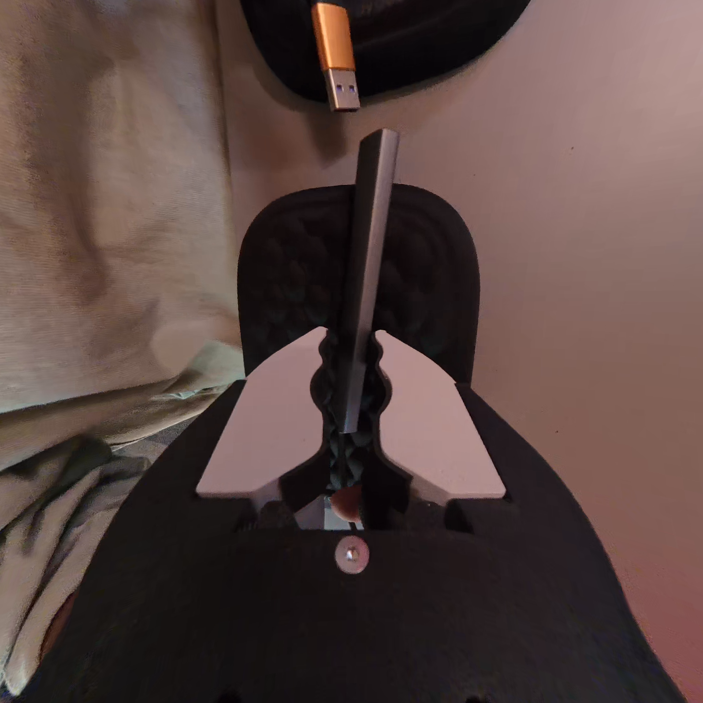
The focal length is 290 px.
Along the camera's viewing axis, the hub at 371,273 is 13 cm out.
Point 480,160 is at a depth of 13 cm.
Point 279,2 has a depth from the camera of 12 cm.
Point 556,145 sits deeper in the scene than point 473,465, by 5 cm.
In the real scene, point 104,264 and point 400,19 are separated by 18 cm, point to point.
